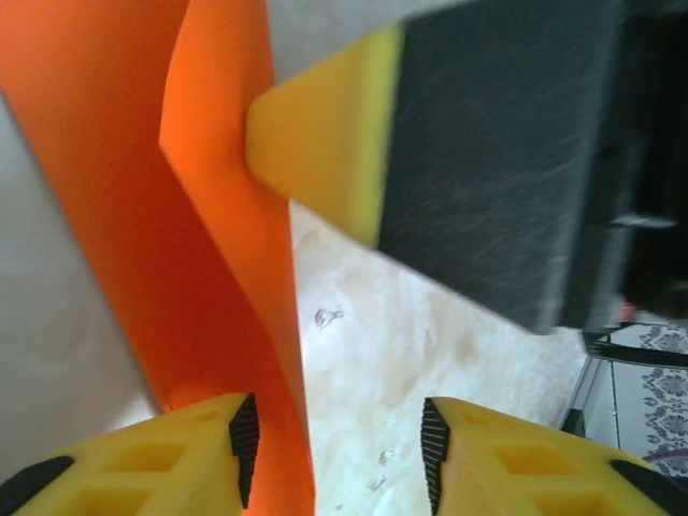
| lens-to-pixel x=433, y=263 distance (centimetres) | 7.0 |
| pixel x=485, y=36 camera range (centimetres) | 6.2 |
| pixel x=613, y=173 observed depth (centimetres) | 7.2 |
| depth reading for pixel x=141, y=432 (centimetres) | 7.2 |
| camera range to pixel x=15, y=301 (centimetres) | 8.3 |
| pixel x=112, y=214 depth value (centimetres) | 9.6 |
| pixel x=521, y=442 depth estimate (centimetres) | 7.0 |
